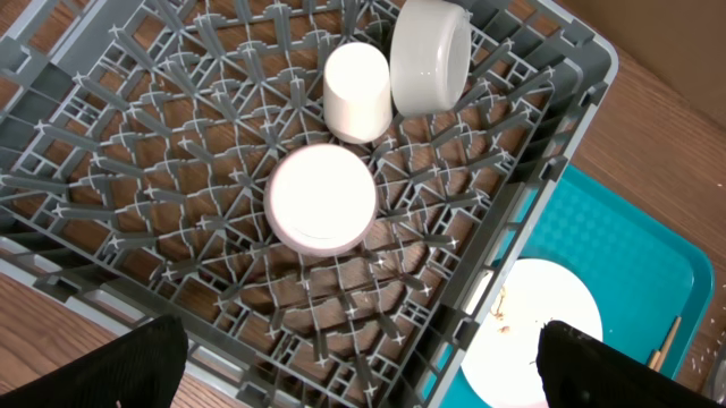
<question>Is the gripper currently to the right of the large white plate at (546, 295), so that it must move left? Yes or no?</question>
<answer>no</answer>
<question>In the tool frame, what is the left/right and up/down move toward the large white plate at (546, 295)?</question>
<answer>226 millimeters right; 229 millimeters down.</answer>
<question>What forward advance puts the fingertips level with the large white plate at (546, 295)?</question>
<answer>Approx. 289 millimeters.</answer>
